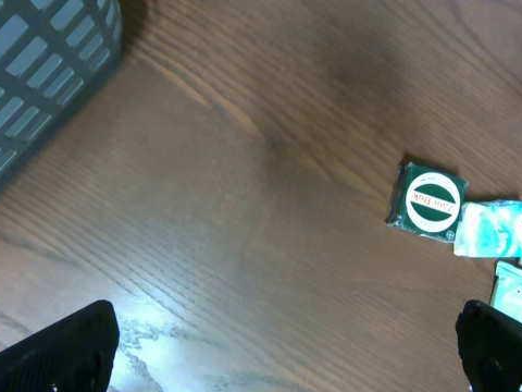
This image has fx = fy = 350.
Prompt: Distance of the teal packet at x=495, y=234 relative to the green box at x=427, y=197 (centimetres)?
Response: 7.4

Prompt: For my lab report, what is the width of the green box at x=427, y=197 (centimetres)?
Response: 6.4

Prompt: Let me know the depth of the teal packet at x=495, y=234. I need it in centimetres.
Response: 33.2

